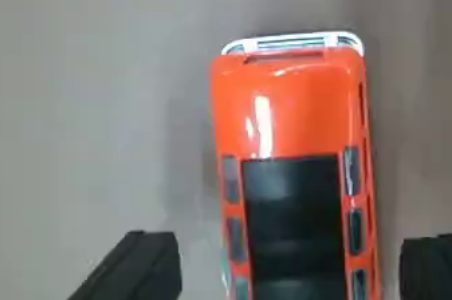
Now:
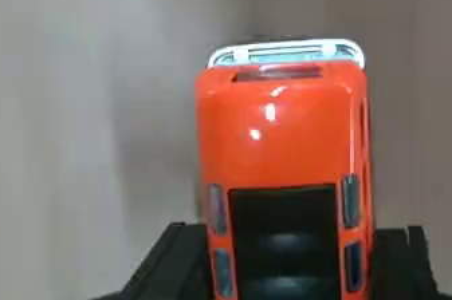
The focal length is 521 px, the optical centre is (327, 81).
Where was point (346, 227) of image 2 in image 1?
moved
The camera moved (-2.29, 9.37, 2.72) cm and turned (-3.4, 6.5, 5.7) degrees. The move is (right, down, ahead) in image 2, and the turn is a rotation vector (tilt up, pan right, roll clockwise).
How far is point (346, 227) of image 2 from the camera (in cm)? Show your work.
Same point in image 1: it moved, so can't triangulate
Depth by eye ≈ 12.1 cm
